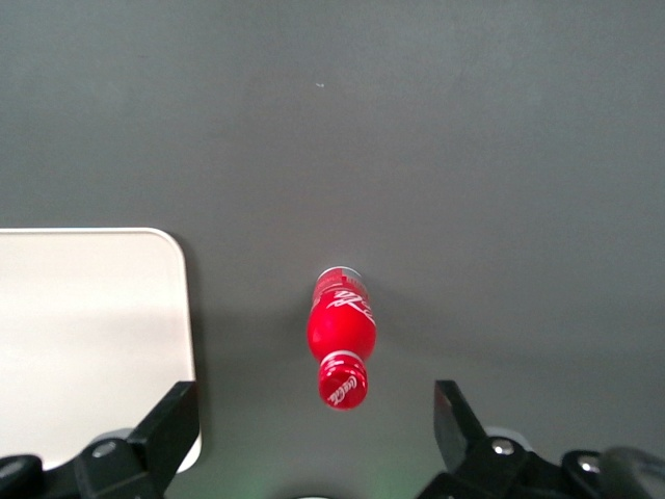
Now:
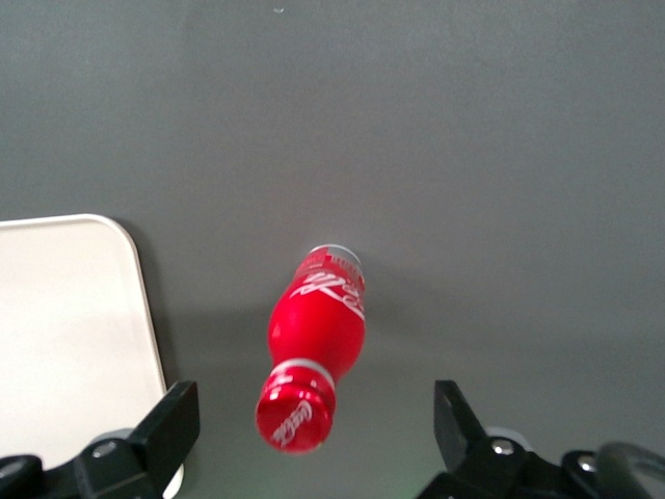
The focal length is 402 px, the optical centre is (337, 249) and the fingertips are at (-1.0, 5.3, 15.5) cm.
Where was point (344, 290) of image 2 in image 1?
[363, 305]
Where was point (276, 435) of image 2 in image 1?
[332, 397]
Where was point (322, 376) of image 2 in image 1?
[359, 361]
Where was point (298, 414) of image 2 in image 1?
[348, 384]
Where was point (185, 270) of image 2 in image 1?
[222, 278]
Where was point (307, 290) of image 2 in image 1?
[338, 304]
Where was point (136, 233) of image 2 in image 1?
[185, 245]
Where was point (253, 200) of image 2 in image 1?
[283, 227]
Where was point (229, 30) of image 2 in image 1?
[279, 96]
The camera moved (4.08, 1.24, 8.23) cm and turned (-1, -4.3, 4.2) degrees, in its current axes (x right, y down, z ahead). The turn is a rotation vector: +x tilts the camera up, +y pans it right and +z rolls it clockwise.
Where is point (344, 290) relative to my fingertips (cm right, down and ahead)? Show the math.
Same point in image 1: (363, 305)
Lens distortion: small
With the camera's turn undone = (363, 305) rotated by (1, 4.3, -4.2) degrees = (397, 295)
Shift in x = 397 - 344 = 53 px
Pixels from centre = 397 - 337 = 60 px
Depth = (focal length · move right - pixels from centre · move ahead) / shift = (402 · 4.08 - 60 · 8.23) / 53 = (1640.16 - 493.8) / 53 = 1146.36 / 53 = 21.6 cm
Right of the camera = (x - centre x) · depth / focal length = (344 - 337) · 21.6 / 402 = 0.4 cm
Down from the camera = (y - centre y) · depth / focal length = (290 - 249) · 21.6 / 402 = 2.2 cm
From the fingertips = (right, down, depth) - fingertips = (0.4, 2.2, 21.6) - (-1.0, 5.3, 15.5) = (1.4, -3.1, 6.1) cm
Between the fingers? no
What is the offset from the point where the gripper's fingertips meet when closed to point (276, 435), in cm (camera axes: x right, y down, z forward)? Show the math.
Same point in image 1: (332, 397)
Lens distortion: small
With the camera's turn undone = (332, 397) rotated by (1, 4.3, -4.2) degrees = (373, 388)
Shift in x = 373 - 276 = 97 px
Pixels from centre = 373 - 337 = 36 px
Depth = (focal length · move right - pixels from centre · move ahead) / shift = (402 · 4.08 - 36 · 8.23) / 97 = (1640.16 - 296.28) / 97 = 1343.88 / 97 = 13.9 cm
Right of the camera = (x - centre x) · depth / focal length = (276 - 337) · 13.9 / 402 = -2.1 cm
Down from the camera = (y - centre y) · depth / focal length = (435 - 249) · 13.9 / 402 = 6.4 cm
From the fingertips = (right, down, depth) - fingertips = (-2.1, 6.4, 13.9) - (-1.0, 5.3, 15.5) = (-1.1, 1.1, -1.6) cm
Between the fingers? yes
